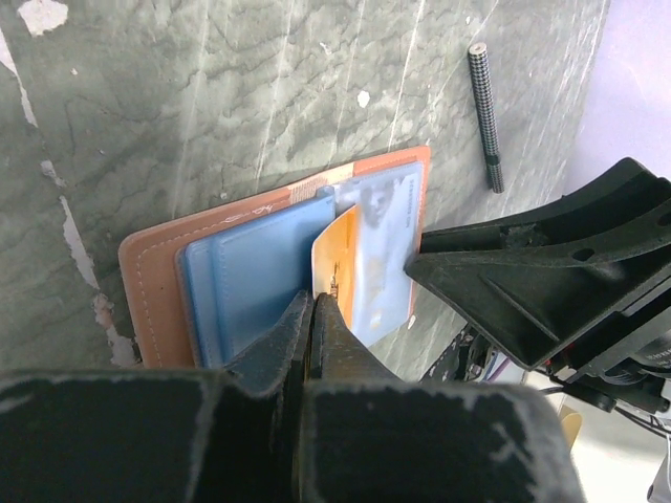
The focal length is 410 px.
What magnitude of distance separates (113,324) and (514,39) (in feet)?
0.96

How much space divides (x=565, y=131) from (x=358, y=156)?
16.22 inches

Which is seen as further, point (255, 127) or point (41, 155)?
point (255, 127)

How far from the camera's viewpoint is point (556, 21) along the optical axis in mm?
332

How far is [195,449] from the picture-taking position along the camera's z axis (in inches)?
1.28

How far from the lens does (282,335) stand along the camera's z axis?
0.331ft

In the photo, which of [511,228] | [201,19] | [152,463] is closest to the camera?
[152,463]

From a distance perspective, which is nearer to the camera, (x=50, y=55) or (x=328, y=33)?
(x=50, y=55)

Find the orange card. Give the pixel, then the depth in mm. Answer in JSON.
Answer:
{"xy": [338, 257], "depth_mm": 165}

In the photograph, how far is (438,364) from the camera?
0.35m

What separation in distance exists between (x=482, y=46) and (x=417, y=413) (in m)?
0.24

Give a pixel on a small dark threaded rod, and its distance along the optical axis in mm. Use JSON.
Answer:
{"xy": [484, 115], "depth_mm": 258}

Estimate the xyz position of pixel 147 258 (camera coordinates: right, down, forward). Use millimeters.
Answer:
(-51, 1, 111)

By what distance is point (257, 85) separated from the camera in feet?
0.41

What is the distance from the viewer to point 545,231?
216 millimetres

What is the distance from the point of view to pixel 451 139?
24.2cm

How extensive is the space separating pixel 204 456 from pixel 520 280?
0.19 m

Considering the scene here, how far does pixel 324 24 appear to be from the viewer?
13.9 cm

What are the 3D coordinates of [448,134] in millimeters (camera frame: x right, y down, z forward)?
(66, -69, 236)
